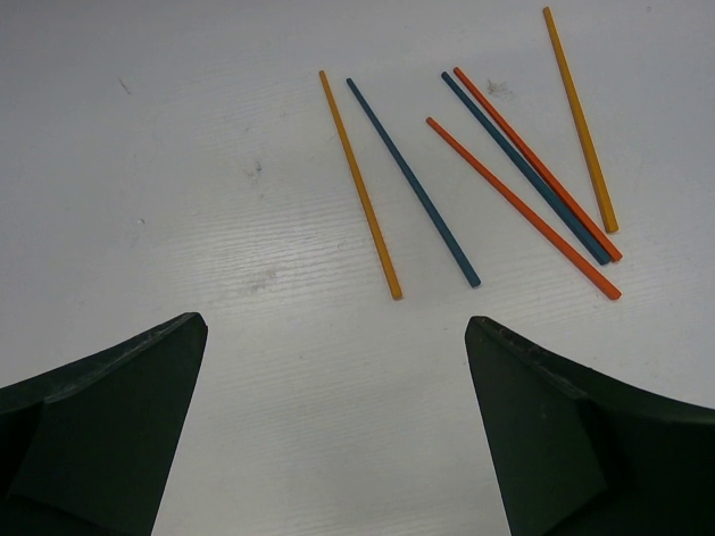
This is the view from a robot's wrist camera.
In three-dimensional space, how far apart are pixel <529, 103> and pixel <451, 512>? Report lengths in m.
As the crow flies, pixel <529, 103> to pixel <451, 512> is 0.297 metres.
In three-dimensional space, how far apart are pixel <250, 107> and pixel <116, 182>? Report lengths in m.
As the crow flies, pixel <250, 107> to pixel <116, 182> is 0.118 metres.
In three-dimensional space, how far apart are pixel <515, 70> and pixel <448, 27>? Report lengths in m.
As the crow flies, pixel <515, 70> to pixel <448, 27> is 0.064 metres.
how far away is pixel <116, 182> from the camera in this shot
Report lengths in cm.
The z-distance from the camera to pixel <116, 182> is 33.5 centimetres.
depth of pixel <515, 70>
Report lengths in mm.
From the viewpoint of this photo, pixel <515, 70> is 345 millimetres away.
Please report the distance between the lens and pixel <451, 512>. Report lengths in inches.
Relative to the camera, pixel <451, 512> sits at a depth of 11.2 inches.
